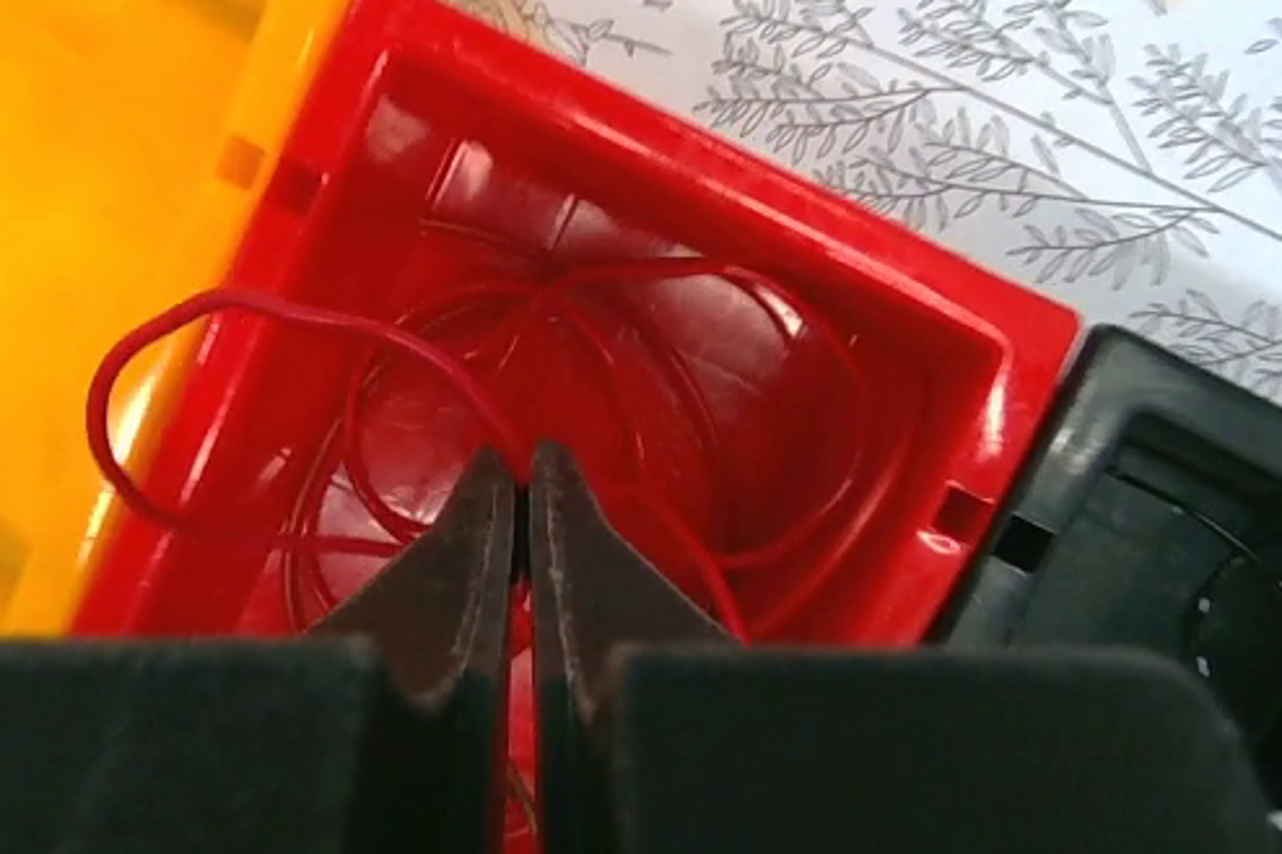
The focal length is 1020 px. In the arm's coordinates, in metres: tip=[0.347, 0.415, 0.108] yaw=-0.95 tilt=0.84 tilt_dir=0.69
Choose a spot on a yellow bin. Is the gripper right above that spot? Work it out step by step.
Yellow bin: pixel (6, 66)
Going straight down, the gripper lands at: (560, 408)
Error right in the picture ≈ -0.127 m
Error up in the picture ≈ 0.077 m
Picture right, in the arm's axes = (cos(yaw), sin(yaw)) = (cos(-0.95), sin(-0.95)) = (0.582, -0.813)
Picture up, in the arm's axes = (-sin(yaw), cos(yaw)) = (0.813, 0.582)
Move = error right × picture right + error up × picture up = -0.127 × (0.582, -0.813) + 0.077 × (0.813, 0.582) = (-0.011, 0.148) m
Goal = tip + move = (0.347, 0.415) + (-0.011, 0.148) = (0.336, 0.563) m
Distance to move = √((-0.011)² + 0.148²) = 0.148 m
Lined up (within 0.02 m)? 0.148 ≥ 0.02, so no
